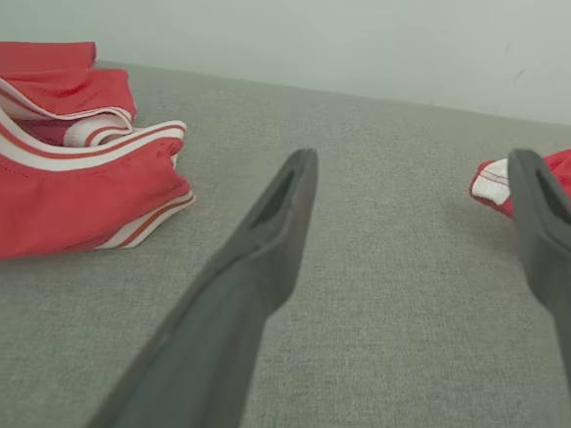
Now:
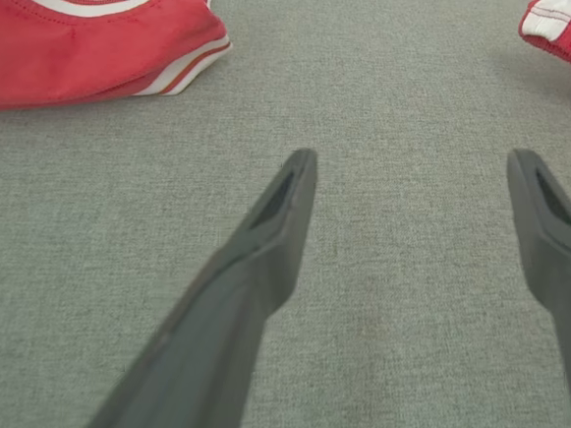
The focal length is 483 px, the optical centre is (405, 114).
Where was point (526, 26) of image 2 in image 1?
[475, 188]
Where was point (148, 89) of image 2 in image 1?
[106, 243]
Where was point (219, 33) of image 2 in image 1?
[183, 191]
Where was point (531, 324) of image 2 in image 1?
out of view
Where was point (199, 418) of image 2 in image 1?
on the gripper
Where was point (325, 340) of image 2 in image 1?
out of view
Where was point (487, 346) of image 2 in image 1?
out of view
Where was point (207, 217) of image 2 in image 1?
hidden
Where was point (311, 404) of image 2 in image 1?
out of view
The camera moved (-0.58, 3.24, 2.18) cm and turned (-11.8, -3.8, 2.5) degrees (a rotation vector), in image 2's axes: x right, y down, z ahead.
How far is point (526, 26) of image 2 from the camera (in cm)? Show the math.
In image 1: (475, 188)
Lens distortion: small
Corrected for the turn = (475, 188) rotated by (11.8, 3.8, -2.5) degrees = (508, 84)
Parallax in y = 84 - 26 = 58 px
Pixels from centre = 84 - 114 = -30 px
Depth = (focal length * move down - pixels from centre * move ahead) / parallax = (483 * 3.24 - (-30) * 2.18) / 58 = (1564.92 - (-65.4)) / 58 = 1630.32 / 58 = 28.1 cm
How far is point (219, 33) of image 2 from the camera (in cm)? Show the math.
In image 1: (183, 191)
Lens distortion: small
Corrected for the turn = (183, 191) rotated by (11.8, 3.8, -2.5) degrees = (225, 99)
Parallax in y = 99 - 33 = 66 px
Pixels from centre = 99 - 114 = -15 px
Depth = (focal length * move down - pixels from centre * move ahead) / parallax = (483 * 3.24 - (-15) * 2.18) / 66 = (1564.92 - (-32.7)) / 66 = 1597.62 / 66 = 24.2 cm
